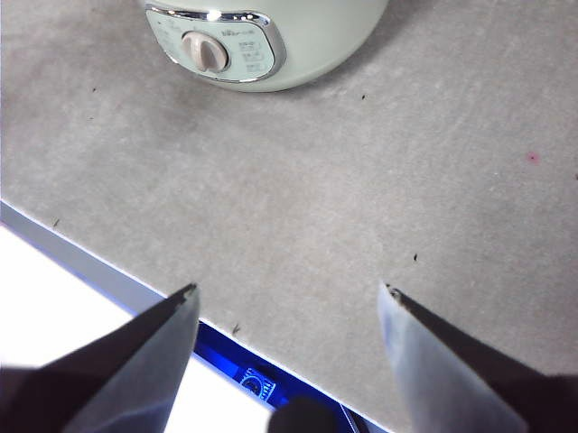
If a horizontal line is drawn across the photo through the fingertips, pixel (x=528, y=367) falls below it.
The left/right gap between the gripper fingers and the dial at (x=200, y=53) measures 7.6 cm to the left.
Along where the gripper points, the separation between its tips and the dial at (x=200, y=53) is 23.9 cm.
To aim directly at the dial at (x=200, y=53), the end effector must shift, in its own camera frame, up.
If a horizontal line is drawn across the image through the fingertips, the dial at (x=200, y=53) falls above it.
